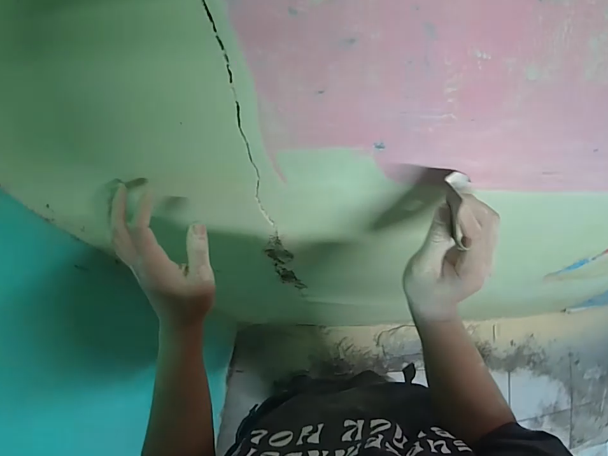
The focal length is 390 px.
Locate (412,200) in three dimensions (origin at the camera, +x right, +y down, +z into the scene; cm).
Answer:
(11.9, -2.9, 41.9)

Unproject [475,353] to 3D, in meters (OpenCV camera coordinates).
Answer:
(0.187, 0.140, 0.383)

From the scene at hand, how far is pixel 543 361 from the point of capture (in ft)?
4.305

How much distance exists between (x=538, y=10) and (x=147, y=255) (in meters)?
0.393

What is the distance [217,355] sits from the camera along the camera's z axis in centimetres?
135.1

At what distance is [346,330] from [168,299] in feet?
3.909

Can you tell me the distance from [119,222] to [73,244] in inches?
11.14

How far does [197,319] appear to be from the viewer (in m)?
0.421

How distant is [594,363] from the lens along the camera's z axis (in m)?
1.263

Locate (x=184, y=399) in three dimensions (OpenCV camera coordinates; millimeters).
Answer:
(-138, 206, 417)

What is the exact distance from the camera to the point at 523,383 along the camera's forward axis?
131.0 centimetres

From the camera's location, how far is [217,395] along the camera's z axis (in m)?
1.409

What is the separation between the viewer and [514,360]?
1.354m

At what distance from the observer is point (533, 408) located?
1.252 metres

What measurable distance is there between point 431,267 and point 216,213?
0.872 feet

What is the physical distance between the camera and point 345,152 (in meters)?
0.343
